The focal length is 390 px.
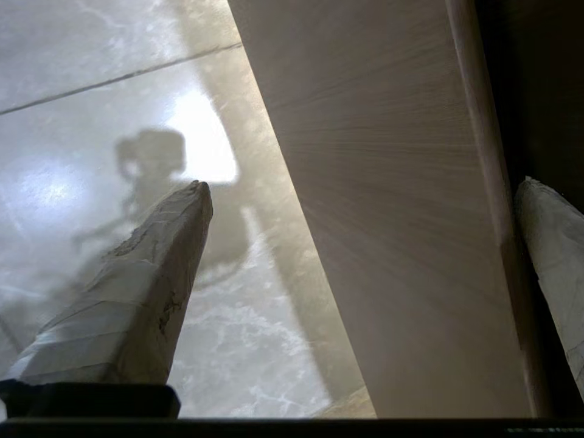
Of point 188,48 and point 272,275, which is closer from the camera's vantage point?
point 188,48

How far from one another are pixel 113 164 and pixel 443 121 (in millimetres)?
488

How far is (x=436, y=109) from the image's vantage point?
0.381 ft

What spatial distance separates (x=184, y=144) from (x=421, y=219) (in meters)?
0.44

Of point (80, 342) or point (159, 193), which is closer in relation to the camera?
point (80, 342)

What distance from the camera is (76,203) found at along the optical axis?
51.9 cm

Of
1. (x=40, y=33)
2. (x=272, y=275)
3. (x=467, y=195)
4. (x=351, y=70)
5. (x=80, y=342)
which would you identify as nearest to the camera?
(x=80, y=342)

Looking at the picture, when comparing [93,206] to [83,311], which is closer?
[83,311]

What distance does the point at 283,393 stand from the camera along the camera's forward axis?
0.64 metres

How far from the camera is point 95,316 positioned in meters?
0.07

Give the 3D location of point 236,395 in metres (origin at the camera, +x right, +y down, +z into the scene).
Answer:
(-0.085, 0.273, 0.619)

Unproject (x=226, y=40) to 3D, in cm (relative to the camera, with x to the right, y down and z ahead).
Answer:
(-8.5, -23.4, 52.7)

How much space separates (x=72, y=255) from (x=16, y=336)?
122 mm

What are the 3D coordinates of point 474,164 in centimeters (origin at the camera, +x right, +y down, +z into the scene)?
(5.3, -1.6, 11.0)

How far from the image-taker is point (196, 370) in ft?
1.95

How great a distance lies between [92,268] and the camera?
0.54 m

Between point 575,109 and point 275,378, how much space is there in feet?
1.97

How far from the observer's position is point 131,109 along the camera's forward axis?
0.51 m

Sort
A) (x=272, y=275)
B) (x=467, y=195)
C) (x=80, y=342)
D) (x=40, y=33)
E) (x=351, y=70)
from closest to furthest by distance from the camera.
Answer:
(x=80, y=342)
(x=467, y=195)
(x=351, y=70)
(x=40, y=33)
(x=272, y=275)

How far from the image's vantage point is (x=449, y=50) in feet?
0.34

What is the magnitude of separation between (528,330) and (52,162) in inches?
21.24

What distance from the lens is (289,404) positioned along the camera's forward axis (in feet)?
2.11

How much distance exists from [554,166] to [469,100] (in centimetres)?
5.3
